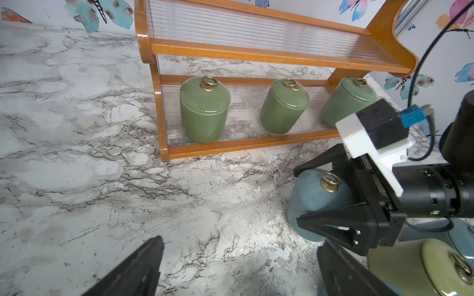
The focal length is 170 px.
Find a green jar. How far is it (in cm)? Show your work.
Position in the image: (205, 96)
Edge pixels: (180, 109), (227, 109)
Apparent span = 227 - 180 = 47 px
Real span ~ 6.8 cm
Depth = focal length * real span / apparent span = 170 * 6.8 / 47 = 24.6 cm
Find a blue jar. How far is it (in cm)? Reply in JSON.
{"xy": [311, 198], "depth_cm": 22.0}
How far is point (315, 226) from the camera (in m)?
0.207
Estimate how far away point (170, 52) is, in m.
0.176
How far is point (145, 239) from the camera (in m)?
0.216
